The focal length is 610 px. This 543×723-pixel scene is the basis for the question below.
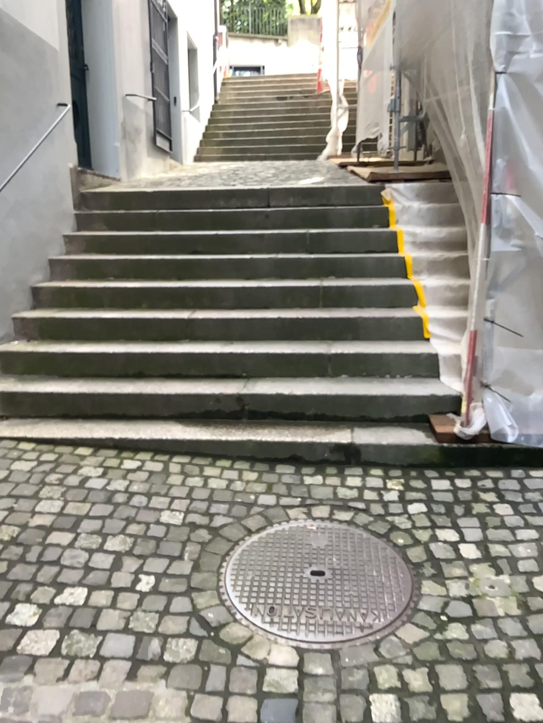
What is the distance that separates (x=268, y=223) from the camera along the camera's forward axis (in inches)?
195

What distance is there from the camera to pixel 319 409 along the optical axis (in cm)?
333

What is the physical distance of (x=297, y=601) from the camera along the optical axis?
2.11m

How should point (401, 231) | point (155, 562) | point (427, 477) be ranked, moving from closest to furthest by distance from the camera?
point (155, 562)
point (427, 477)
point (401, 231)

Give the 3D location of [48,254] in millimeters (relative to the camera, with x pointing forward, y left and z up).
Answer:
(4566, 1671, 748)

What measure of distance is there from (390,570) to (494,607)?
39 centimetres

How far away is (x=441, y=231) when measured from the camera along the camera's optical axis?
462 cm

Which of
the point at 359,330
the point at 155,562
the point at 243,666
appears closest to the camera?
the point at 243,666

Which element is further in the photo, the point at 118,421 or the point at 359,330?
the point at 359,330

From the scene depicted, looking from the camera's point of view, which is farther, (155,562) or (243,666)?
(155,562)

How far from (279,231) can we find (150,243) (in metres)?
1.03

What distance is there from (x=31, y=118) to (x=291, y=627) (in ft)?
12.6

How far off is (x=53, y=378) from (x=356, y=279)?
2.14 meters

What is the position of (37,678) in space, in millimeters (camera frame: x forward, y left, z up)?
(1746, 671, -934)

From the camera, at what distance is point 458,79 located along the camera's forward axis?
327 cm

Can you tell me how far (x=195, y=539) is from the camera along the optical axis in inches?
96.5

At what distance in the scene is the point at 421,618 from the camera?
2.01m

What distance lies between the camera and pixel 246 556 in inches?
92.9

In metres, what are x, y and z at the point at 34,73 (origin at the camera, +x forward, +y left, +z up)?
(4.32, 1.68, 2.00)

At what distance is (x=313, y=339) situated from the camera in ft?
12.5

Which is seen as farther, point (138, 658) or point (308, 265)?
point (308, 265)

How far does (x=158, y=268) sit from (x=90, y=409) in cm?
148

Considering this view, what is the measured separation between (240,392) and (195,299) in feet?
3.51
